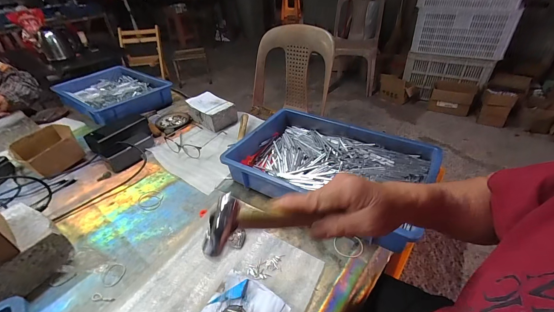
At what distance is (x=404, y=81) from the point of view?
1.702 meters

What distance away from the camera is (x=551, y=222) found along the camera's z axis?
0.210m

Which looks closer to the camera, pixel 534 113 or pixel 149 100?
pixel 149 100

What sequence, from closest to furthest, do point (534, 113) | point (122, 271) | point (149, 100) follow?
point (122, 271), point (149, 100), point (534, 113)

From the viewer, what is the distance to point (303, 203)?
8.96 inches

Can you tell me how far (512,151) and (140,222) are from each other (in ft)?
5.498

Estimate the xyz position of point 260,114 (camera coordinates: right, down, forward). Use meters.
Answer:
(-0.073, -0.190, 1.176)

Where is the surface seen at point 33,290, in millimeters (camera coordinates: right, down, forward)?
(-406, 225, 438)

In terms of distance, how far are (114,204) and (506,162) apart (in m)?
1.663

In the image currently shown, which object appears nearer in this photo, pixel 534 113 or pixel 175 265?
pixel 175 265

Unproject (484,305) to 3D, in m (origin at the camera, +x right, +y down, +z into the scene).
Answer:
(0.185, 0.133, 0.228)

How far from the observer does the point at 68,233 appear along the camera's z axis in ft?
1.706

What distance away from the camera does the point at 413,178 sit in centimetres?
53.9

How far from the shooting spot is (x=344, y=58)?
173.8 cm

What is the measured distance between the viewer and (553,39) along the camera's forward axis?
4.467ft

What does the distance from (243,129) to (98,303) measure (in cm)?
49.8

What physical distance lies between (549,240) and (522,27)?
1.725 meters

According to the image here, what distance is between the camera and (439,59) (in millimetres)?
1521

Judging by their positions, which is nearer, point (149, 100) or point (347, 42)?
point (149, 100)

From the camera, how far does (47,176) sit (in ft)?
2.141

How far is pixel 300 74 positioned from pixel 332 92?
879mm

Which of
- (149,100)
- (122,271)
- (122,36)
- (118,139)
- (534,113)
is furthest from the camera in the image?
(122,36)

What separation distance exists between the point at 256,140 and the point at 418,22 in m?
1.365
